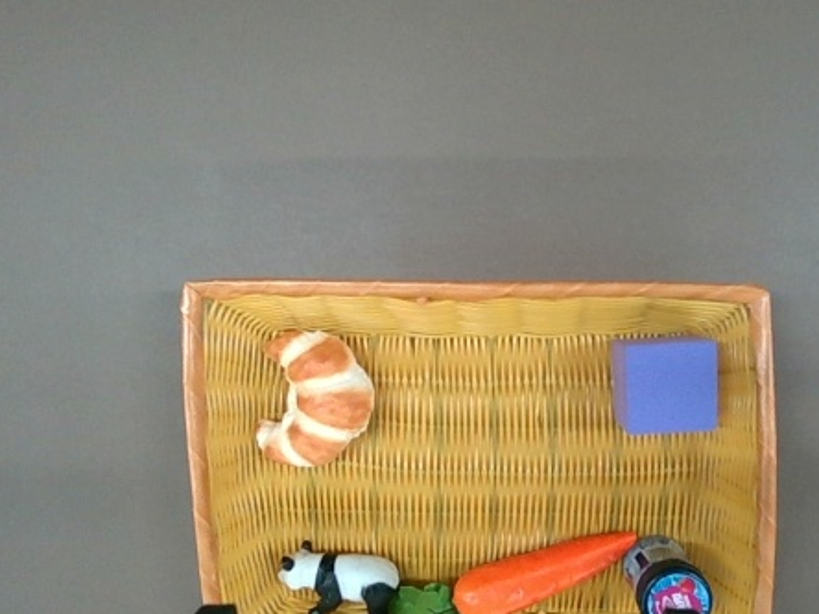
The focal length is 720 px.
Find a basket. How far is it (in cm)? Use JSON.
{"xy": [495, 454], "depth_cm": 54.4}
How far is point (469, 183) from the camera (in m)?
0.531
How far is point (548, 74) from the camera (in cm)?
52.2
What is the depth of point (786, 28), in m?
0.515
